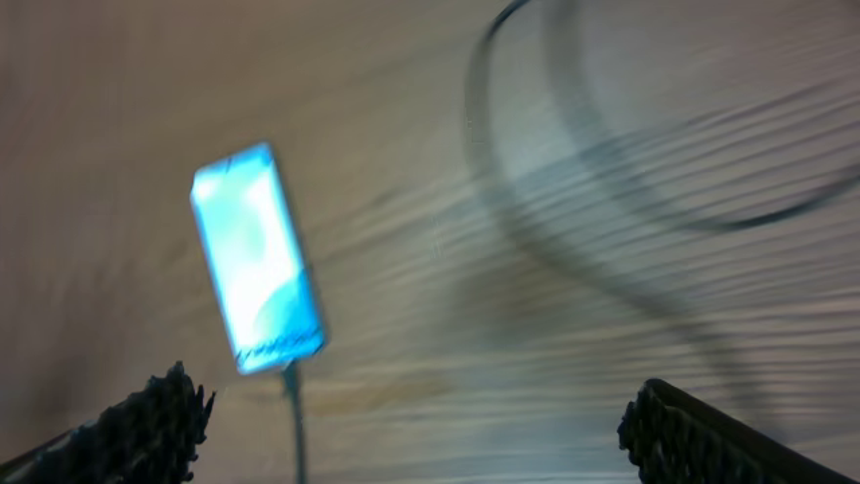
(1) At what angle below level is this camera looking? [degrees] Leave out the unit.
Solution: 77
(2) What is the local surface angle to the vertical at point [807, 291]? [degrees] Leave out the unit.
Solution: 90
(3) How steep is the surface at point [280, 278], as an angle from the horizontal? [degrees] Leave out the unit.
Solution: 2
